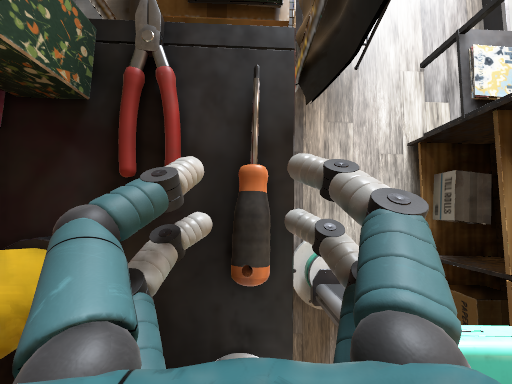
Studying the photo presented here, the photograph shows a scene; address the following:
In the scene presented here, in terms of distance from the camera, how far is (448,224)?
4.862 ft

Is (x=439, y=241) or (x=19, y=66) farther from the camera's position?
(x=439, y=241)

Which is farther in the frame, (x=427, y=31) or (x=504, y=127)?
(x=427, y=31)

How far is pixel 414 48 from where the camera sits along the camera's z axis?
1707 mm

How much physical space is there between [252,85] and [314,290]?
54.50 inches

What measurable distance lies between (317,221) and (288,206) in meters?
0.086

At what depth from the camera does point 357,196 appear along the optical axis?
87mm

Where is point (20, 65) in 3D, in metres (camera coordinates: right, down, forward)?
(-0.176, -0.095, 0.170)

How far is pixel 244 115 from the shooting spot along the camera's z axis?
0.223 meters

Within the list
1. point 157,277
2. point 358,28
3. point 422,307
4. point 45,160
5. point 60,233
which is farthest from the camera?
point 358,28

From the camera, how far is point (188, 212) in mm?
213

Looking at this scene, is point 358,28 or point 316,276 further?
point 316,276

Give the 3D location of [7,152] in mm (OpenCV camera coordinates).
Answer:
(-234, -37, 214)

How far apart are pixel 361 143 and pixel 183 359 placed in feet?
5.631

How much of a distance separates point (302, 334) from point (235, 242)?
1.612 m

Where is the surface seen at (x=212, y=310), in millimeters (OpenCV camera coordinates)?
(-39, 107, 205)

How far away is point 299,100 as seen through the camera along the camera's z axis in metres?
1.645

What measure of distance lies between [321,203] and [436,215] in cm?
71.6

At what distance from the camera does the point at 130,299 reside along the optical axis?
0.053 m

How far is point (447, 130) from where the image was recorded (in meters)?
1.323

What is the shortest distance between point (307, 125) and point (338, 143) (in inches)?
10.07

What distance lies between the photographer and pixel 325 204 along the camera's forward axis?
1.576 metres

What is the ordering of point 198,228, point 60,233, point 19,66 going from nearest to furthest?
1. point 60,233
2. point 198,228
3. point 19,66
